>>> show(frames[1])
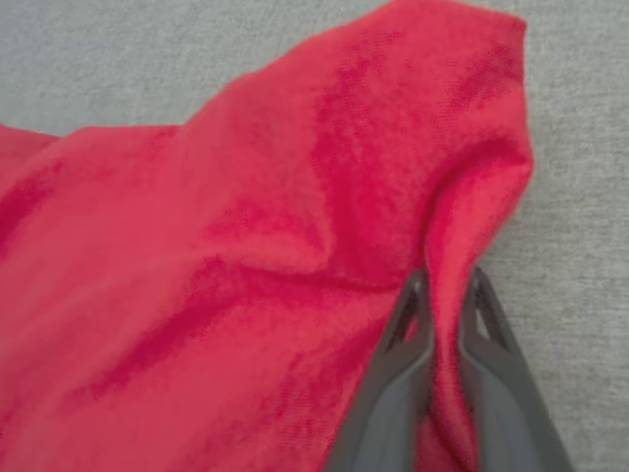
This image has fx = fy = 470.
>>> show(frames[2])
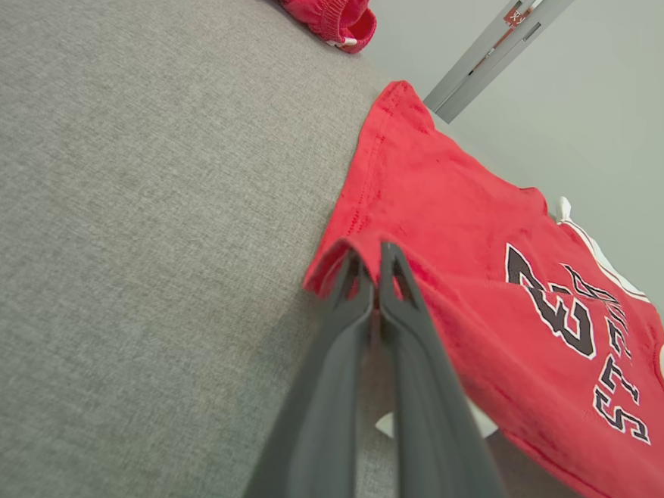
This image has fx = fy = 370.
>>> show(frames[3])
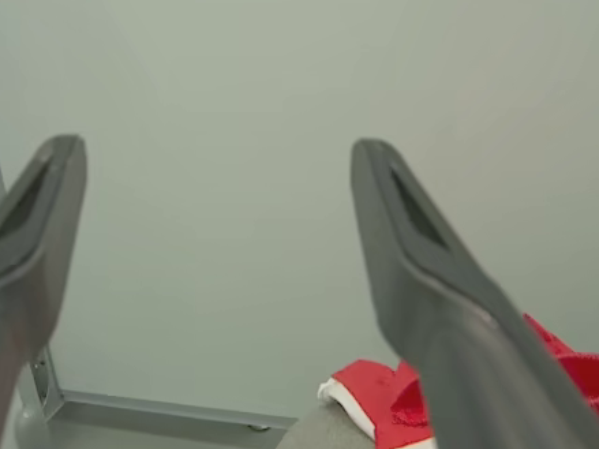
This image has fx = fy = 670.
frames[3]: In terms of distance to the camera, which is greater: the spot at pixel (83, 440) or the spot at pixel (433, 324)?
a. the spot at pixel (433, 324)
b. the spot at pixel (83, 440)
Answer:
b
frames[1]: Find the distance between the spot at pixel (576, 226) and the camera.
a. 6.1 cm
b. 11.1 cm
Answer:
b
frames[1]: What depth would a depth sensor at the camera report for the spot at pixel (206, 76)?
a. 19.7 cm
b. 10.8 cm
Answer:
a
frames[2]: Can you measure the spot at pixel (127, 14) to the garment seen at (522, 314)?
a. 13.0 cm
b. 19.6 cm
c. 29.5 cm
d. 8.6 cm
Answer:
c
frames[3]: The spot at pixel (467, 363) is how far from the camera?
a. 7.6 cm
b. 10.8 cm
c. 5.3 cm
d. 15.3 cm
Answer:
a
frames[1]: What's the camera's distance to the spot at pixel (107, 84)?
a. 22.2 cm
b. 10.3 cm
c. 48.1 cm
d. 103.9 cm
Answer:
a
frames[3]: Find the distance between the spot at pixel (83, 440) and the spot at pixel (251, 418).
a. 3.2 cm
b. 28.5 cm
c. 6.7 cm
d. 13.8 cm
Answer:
b
